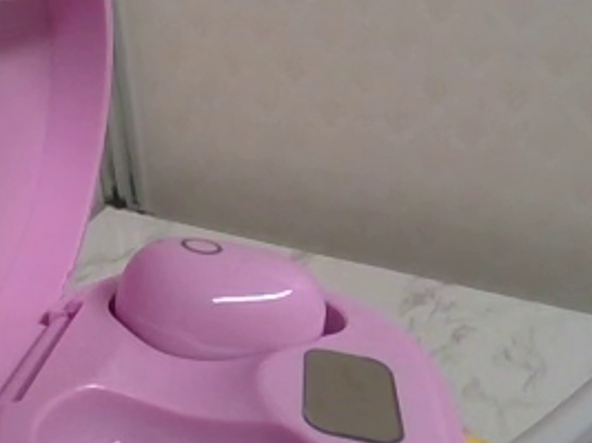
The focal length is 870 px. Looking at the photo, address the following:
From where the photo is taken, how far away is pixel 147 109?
3.010ft

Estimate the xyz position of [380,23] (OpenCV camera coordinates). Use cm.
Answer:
(7.2, -17.3, 76.3)

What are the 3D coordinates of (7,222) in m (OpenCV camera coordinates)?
(-0.030, 0.000, 0.088)

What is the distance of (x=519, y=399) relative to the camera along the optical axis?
0.648 meters

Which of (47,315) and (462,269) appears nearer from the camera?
(47,315)

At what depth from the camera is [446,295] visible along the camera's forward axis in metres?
0.760

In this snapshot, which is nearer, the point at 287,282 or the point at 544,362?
the point at 287,282

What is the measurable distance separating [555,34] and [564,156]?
0.350ft

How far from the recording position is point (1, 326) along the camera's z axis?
0.270 ft

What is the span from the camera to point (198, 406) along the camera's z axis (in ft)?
0.234

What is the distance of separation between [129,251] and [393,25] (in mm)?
327

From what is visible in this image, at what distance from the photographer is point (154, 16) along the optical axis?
0.856 meters

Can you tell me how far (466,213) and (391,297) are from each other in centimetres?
12.1

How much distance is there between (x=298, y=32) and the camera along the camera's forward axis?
2.621ft

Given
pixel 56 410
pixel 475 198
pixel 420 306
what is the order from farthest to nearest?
pixel 475 198 > pixel 420 306 > pixel 56 410

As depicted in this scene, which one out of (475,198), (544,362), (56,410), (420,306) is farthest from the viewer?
(475,198)

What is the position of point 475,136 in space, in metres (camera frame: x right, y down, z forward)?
(0.156, -0.075, 0.778)

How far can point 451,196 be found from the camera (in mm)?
816

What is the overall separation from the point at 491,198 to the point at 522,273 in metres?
0.080

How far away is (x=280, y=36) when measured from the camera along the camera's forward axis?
0.809 m

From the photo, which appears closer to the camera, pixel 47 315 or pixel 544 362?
pixel 47 315

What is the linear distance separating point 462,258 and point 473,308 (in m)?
0.106

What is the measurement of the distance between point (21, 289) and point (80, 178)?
15 mm
